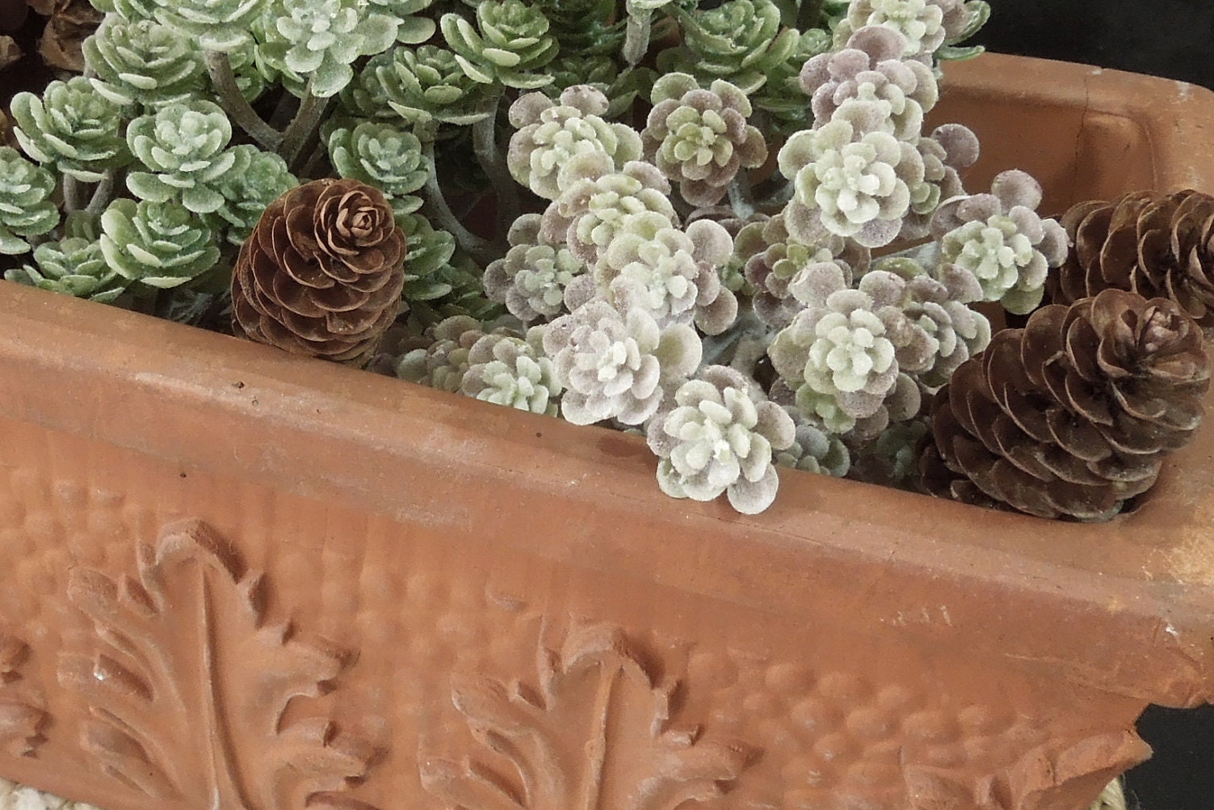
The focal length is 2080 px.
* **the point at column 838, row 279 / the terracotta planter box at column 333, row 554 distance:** 105 millimetres
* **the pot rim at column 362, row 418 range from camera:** 360 millimetres
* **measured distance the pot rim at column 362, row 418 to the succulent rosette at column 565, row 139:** 63 millimetres
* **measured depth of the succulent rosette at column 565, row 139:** 374 millimetres
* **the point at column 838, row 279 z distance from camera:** 360 millimetres
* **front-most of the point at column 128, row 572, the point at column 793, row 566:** the point at column 793, row 566
